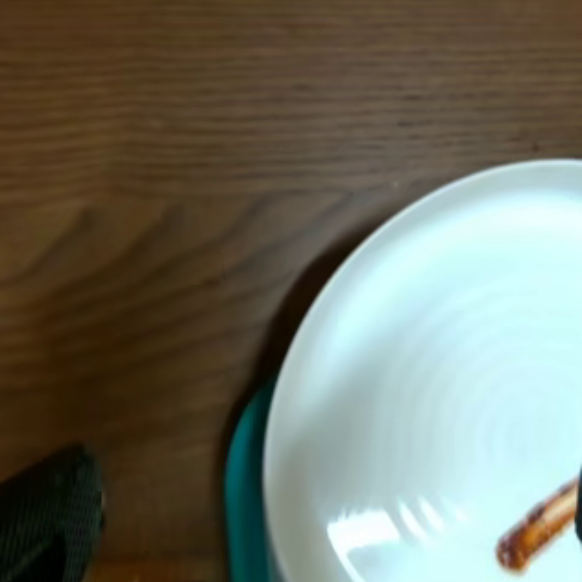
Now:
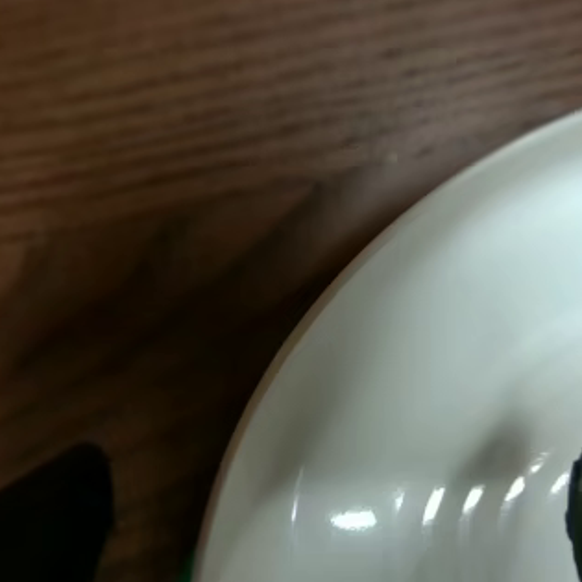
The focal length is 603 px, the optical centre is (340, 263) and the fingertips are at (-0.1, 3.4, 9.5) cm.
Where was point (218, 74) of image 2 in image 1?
[301, 119]
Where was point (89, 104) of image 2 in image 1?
[221, 124]
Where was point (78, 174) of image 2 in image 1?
[206, 165]
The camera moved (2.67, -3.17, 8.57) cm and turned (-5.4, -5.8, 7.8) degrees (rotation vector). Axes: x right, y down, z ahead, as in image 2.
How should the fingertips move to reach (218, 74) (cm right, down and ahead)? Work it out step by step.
In image 1: (301, 119)
Lens distortion: small
With the camera's turn undone = (301, 119) rotated by (5.4, 5.8, -7.8) degrees = (338, 61)
Disparity in x = 338 - 218 = 120 px
Pixels from centre = 338 - 340 = -2 px
Depth = (focal length × move right - pixels from centre × move ahead) / disparity = (603 × 2.67 - (-2) × 8.57) / 120 = (1610.01 - (-17.14)) / 120 = 1627.15 / 120 = 13.6 cm
Right of the camera = (x - centre x) × depth / focal length = (218 - 340) × 13.6 / 603 = -2.8 cm
Down from the camera = (y - centre y) × depth / focal length = (74 - 263) × 13.6 / 603 = -4.3 cm
Offset = (right, down, depth) - fingertips = (-2.8, -4.3, 13.6) - (-0.1, 3.4, 9.5) = (-2.7, -7.7, 4.1) cm
Between the fingers? no
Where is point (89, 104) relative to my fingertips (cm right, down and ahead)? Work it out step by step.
In image 1: (221, 124)
Lens distortion: small
With the camera's turn undone = (221, 124) rotated by (5.4, 5.8, -7.8) degrees = (259, 79)
Disparity in x = 259 - 89 = 170 px
Pixels from centre = 259 - 340 = -81 px
Depth = (focal length × move right - pixels from centre × move ahead) / disparity = (603 × 2.67 - (-81) × 8.57) / 170 = (1610.01 - (-694.17)) / 170 = 2304.18 / 170 = 13.6 cm
Right of the camera = (x - centre x) × depth / focal length = (89 - 340) × 13.6 / 603 = -5.7 cm
Down from the camera = (y - centre y) × depth / focal length = (104 - 263) × 13.6 / 603 = -3.6 cm
Offset = (right, down, depth) - fingertips = (-5.7, -3.6, 13.6) - (-0.1, 3.4, 9.5) = (-5.6, -7.0, 4.1) cm
Between the fingers? no
